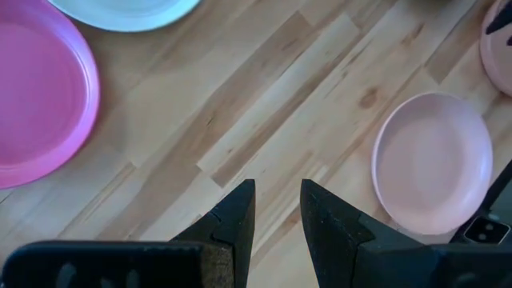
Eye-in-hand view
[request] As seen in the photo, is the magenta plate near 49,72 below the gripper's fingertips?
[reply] Nope
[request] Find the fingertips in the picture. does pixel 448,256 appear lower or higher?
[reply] Lower
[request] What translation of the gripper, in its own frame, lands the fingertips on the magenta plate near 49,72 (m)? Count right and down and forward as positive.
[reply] [-0.230, -0.036, 0.182]
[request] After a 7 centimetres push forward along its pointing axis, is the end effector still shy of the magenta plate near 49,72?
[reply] Yep
